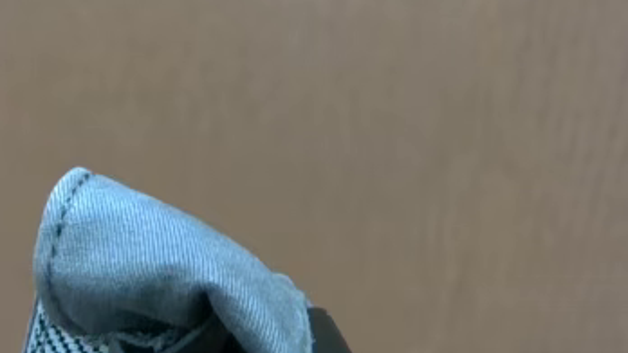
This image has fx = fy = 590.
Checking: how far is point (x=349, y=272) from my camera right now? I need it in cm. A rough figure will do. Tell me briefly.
Depth: 30 centimetres.

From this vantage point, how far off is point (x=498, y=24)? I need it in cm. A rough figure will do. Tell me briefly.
Point (x=498, y=24) sits about 24 centimetres away.

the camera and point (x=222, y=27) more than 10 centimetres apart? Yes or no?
yes

